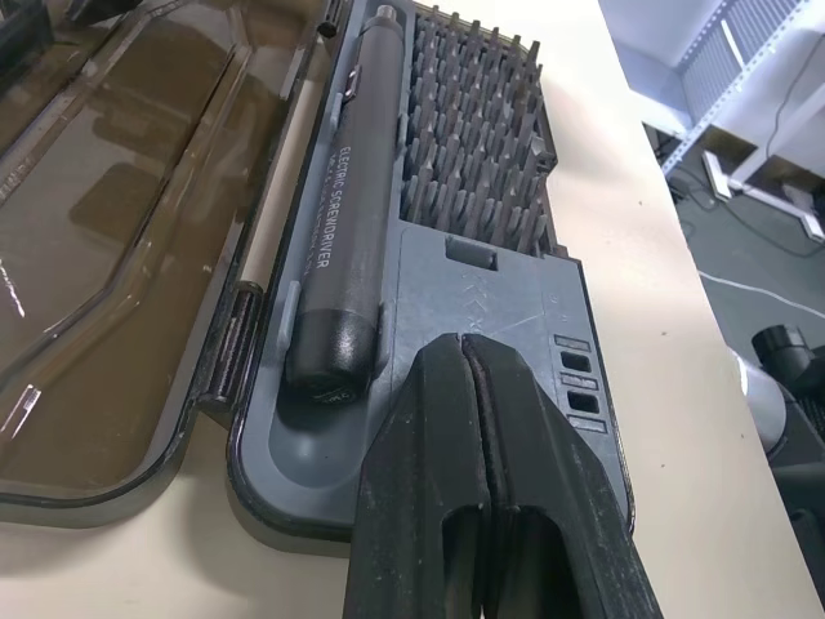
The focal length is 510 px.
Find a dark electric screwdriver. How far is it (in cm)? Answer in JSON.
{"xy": [330, 360], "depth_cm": 9.4}
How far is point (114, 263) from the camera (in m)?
0.113
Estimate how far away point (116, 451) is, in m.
0.094
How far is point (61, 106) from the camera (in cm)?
13.5
